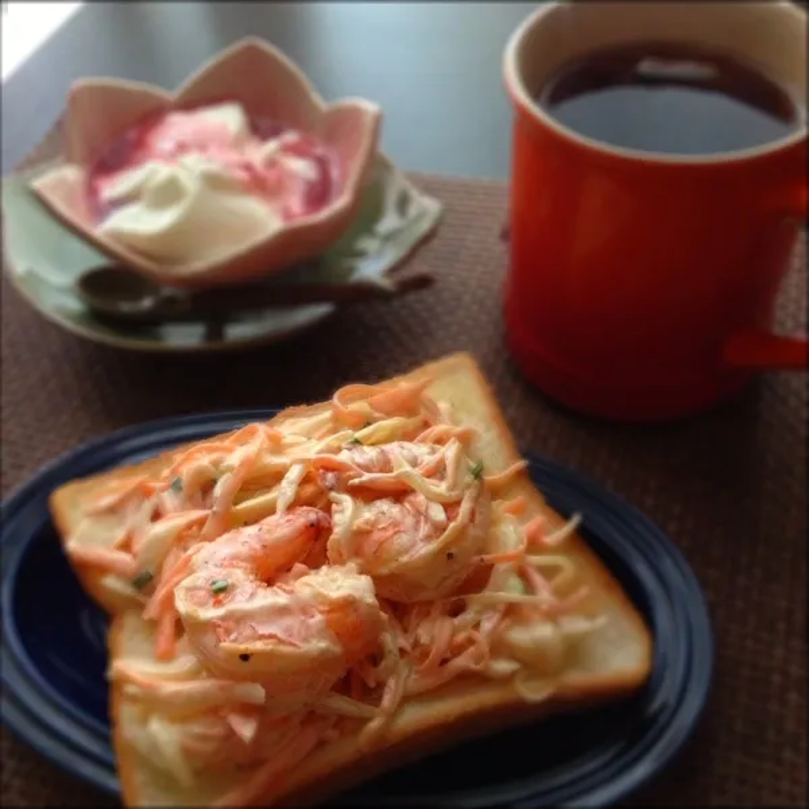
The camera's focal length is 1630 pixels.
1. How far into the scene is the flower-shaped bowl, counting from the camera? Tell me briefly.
62.2 centimeters.
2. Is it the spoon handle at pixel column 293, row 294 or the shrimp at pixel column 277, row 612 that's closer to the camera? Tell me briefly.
the shrimp
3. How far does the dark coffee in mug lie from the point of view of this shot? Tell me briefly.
53.4 centimeters from the camera.
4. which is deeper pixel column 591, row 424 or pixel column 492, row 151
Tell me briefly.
Probably pixel column 492, row 151.
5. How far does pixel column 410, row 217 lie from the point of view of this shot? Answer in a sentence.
The camera is 59.4 centimeters from pixel column 410, row 217.
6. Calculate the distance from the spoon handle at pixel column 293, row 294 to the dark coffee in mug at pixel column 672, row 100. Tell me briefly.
About 14.1 centimeters.
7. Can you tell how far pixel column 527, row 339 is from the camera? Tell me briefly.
Looks like 56.1 centimeters.
